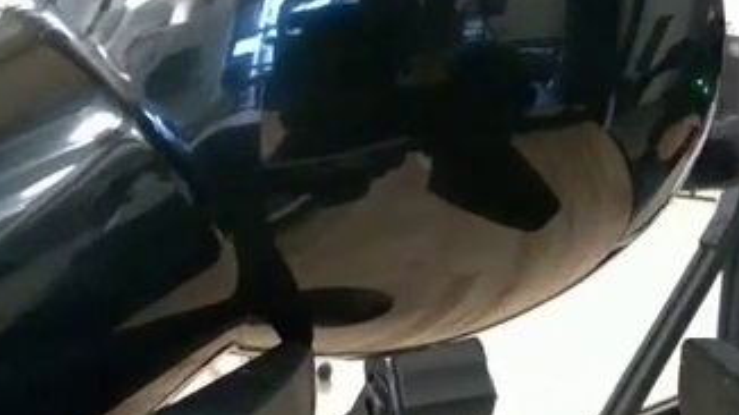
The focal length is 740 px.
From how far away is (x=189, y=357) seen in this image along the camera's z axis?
0.320ft

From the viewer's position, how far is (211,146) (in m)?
0.095

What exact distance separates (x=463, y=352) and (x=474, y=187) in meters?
0.390

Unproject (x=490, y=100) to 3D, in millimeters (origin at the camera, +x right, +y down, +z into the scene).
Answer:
(16, -14, 95)

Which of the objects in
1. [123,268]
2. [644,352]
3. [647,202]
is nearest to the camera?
[123,268]

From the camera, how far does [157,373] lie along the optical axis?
0.313 ft

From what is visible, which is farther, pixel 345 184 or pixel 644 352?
pixel 644 352

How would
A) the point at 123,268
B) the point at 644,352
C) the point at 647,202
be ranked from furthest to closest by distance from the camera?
the point at 644,352, the point at 647,202, the point at 123,268

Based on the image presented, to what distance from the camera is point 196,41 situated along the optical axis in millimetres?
99

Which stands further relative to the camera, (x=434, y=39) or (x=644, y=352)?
(x=644, y=352)

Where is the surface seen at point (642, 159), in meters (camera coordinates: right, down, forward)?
(0.040, -0.007, 0.105)

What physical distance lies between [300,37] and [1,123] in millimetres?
41

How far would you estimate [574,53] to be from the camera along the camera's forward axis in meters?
0.097

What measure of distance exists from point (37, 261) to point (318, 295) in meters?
0.035

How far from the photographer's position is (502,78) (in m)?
0.095

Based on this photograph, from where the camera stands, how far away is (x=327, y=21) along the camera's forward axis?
92 mm

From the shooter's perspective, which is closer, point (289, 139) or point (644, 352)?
point (289, 139)

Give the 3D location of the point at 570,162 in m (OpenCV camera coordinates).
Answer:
(0.028, -0.006, 0.101)

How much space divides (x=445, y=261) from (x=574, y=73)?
0.103 ft

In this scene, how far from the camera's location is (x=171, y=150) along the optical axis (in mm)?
98

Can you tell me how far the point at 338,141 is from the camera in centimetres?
9.3

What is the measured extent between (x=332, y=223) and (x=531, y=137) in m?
0.029

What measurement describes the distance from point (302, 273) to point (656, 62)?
2.27 inches
